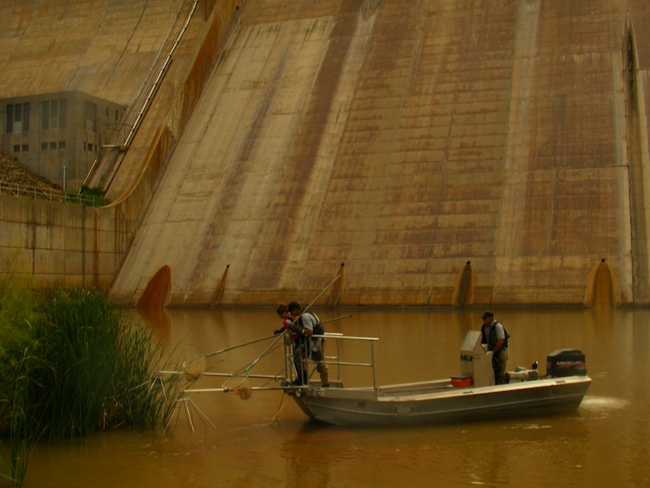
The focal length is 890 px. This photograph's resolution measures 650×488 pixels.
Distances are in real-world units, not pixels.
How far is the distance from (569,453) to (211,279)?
1877cm

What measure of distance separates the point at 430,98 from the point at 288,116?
4.82 metres

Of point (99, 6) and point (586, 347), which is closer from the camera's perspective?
point (586, 347)

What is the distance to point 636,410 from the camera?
951 centimetres

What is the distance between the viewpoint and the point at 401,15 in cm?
3236

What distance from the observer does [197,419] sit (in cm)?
960

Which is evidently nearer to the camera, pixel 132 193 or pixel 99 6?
pixel 132 193

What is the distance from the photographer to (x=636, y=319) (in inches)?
760

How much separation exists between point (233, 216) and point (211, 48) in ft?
29.9

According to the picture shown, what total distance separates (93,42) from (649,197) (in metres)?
23.5

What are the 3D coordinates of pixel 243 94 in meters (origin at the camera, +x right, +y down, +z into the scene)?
(-2.87, -5.26, 31.37)

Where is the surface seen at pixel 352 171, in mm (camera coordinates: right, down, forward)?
(842, -2214, 27006)

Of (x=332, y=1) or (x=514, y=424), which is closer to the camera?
(x=514, y=424)

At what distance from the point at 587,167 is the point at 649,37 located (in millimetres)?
5927

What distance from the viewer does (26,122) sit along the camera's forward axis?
98.0ft

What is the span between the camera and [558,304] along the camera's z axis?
21794mm

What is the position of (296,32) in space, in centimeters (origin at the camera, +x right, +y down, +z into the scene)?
(-107, -791, 3335)

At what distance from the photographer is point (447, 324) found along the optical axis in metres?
19.3

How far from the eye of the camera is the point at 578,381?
9566 mm

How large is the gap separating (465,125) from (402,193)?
319 cm

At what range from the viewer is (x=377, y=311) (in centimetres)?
2329

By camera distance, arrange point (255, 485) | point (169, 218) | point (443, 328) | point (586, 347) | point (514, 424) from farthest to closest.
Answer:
point (169, 218)
point (443, 328)
point (586, 347)
point (514, 424)
point (255, 485)

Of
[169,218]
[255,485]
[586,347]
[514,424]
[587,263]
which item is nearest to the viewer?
[255,485]
